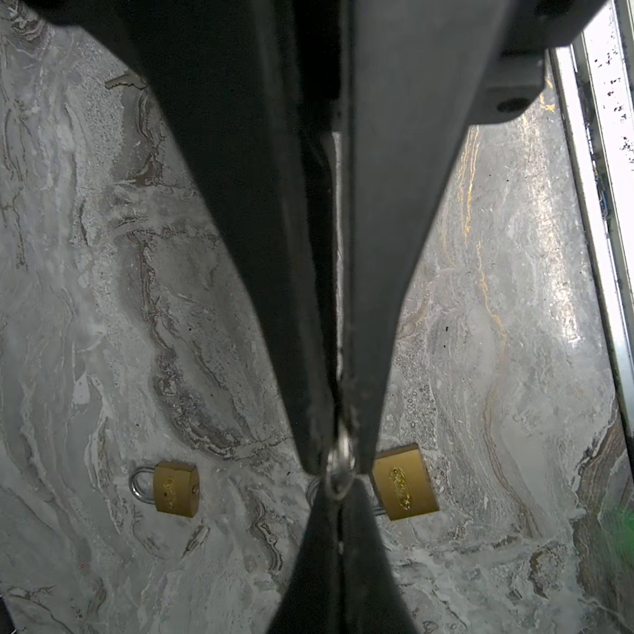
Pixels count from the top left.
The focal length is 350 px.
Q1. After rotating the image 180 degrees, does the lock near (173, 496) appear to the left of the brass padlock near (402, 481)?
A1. No.

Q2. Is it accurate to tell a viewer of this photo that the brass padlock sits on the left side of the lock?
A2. No.

